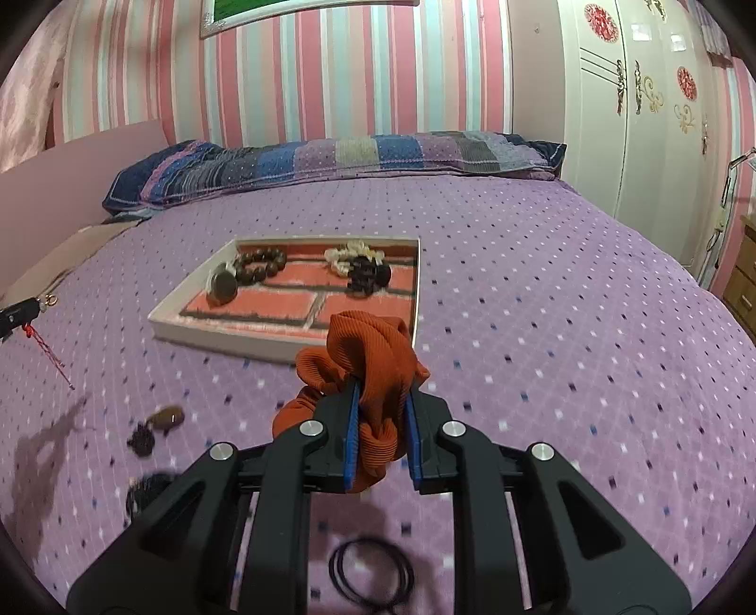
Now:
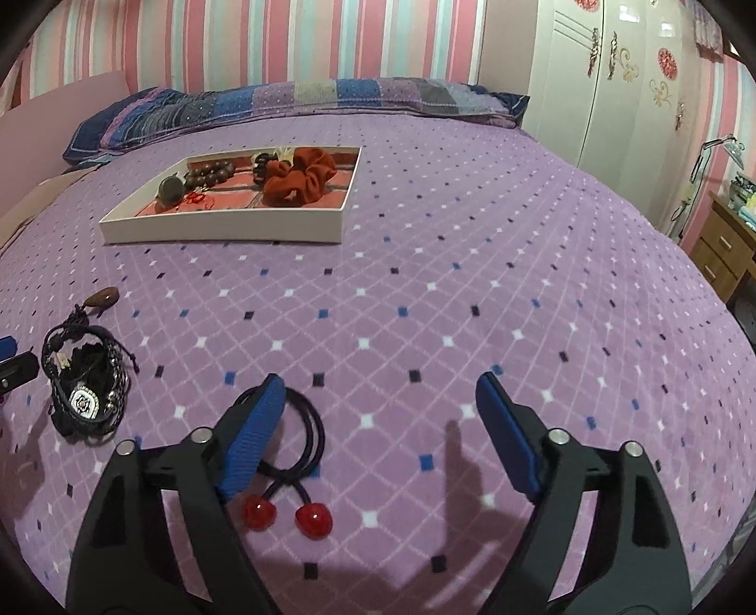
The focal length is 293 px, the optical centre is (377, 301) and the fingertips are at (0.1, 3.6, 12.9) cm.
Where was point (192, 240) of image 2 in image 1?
[254, 357]
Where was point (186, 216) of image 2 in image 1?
[249, 339]
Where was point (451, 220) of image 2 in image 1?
[515, 331]
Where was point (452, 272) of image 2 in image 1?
[521, 405]
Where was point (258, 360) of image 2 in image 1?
[349, 512]
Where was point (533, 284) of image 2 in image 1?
[593, 407]
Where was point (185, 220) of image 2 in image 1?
[248, 341]
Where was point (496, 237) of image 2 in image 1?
[558, 348]
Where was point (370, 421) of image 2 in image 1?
[451, 561]
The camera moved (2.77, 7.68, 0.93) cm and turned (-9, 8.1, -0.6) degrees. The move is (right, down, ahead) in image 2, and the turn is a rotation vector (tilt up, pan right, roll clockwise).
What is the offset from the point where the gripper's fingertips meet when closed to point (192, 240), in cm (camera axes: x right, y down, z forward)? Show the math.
In image 1: (254, 357)
Lens distortion: too large to triangulate
Estimated depth ≈ 26.1 cm
Right of the camera ≈ -19.7 cm
Down from the camera ≈ -6.5 cm
From the fingertips = (right, down, depth) - fingertips = (-19.7, -6.5, 26.1) - (0.1, 3.6, 12.9) = (-19.8, -10.1, 13.2) cm
Between the fingers? no
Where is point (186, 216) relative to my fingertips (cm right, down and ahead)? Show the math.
In image 1: (249, 339)
Lens distortion: too large to triangulate
Estimated depth ≈ 24.1 cm
Right of the camera ≈ -19.2 cm
Down from the camera ≈ -8.6 cm
From the fingertips = (right, down, depth) - fingertips = (-19.2, -8.6, 24.1) - (0.1, 3.6, 12.9) = (-19.3, -12.2, 11.2) cm
Between the fingers? no
